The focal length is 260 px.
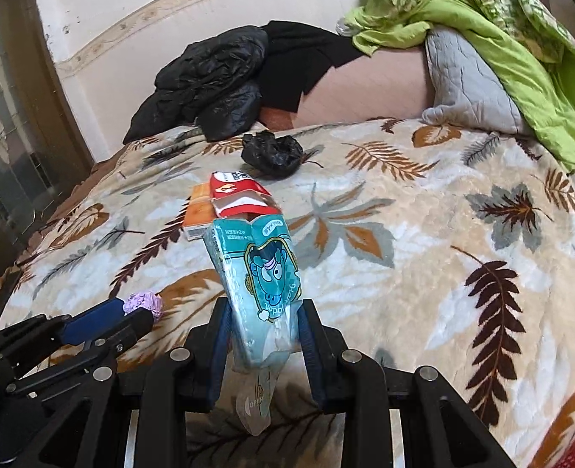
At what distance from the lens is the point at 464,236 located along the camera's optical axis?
227 mm

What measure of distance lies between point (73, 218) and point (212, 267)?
1.424 feet

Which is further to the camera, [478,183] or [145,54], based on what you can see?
[145,54]

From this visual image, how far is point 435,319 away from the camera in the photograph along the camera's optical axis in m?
0.167

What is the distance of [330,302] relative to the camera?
203 millimetres

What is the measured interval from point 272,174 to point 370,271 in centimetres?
21.9

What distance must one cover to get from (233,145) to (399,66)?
1.593ft

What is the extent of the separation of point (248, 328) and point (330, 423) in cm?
9.2

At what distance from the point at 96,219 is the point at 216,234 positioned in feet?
1.469

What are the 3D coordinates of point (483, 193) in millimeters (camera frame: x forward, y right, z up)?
(269, 261, 53)

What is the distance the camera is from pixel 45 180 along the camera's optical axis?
2.304 feet

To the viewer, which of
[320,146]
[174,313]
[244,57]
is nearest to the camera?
[174,313]

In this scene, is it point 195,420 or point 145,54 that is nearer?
point 195,420

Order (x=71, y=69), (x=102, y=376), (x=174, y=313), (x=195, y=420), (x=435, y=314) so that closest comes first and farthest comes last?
1. (x=102, y=376)
2. (x=195, y=420)
3. (x=435, y=314)
4. (x=174, y=313)
5. (x=71, y=69)

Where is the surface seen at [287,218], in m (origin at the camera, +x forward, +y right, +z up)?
(0.305, 0.000, 0.019)

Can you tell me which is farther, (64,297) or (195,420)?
(64,297)

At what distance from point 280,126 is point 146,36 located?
71.3 centimetres

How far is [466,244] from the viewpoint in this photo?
0.218m

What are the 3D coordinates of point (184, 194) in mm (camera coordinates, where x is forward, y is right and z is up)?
(393, -165, 64)

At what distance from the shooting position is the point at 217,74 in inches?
22.28

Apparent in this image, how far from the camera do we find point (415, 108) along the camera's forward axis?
56.6cm

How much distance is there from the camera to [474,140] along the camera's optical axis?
0.402 metres

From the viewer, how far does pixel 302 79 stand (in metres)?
0.577
